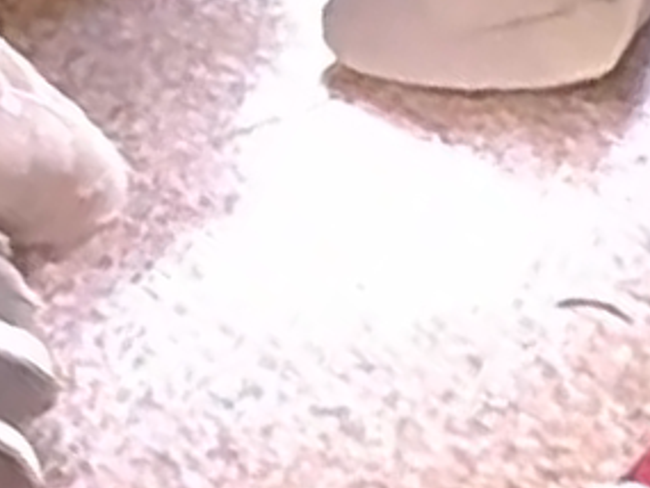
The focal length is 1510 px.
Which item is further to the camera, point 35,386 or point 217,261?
point 217,261

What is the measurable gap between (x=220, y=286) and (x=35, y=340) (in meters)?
0.144

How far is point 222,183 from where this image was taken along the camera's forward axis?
1.017 m

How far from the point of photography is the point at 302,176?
1.027 meters

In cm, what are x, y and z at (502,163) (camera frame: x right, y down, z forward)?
(11.8, -5.4, 101.7)

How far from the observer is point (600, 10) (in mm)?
1079

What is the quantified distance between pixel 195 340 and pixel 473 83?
0.275m

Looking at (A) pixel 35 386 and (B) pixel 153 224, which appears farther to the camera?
(B) pixel 153 224

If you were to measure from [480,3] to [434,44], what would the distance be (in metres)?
0.045

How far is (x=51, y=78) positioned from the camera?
106.6 centimetres

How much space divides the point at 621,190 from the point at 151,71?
338mm

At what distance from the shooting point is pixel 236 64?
1085 mm

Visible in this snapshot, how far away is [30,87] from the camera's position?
3.232ft

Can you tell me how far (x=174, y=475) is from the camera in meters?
0.882

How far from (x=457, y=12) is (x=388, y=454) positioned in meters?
0.337

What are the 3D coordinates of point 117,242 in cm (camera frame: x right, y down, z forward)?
(-13.5, 0.0, 97.7)

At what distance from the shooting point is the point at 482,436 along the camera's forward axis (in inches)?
36.22

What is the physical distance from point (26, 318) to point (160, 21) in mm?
314

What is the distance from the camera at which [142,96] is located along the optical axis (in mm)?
1061

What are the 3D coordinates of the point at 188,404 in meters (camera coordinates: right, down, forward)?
(-0.082, 0.096, 0.906)
